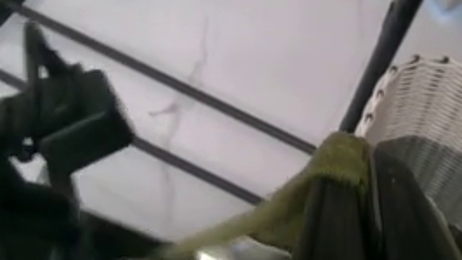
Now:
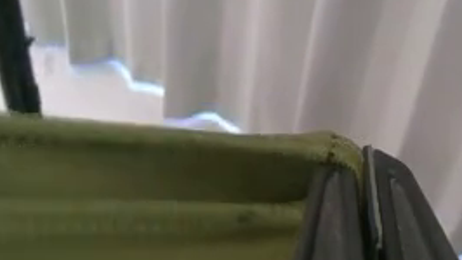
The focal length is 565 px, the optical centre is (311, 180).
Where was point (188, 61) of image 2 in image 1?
out of view
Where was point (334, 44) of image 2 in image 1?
out of view
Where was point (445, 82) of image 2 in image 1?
out of view
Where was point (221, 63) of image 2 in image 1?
out of view
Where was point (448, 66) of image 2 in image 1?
out of view
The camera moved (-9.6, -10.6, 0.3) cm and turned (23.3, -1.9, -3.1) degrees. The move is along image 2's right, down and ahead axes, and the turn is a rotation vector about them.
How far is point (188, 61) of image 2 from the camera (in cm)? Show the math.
Match in image 1: out of view, so can't triangulate
Depth by eye ≈ 148.5 cm
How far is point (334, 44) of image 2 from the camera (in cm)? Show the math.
Match in image 1: out of view, so can't triangulate
Depth by eye ≈ 122.3 cm
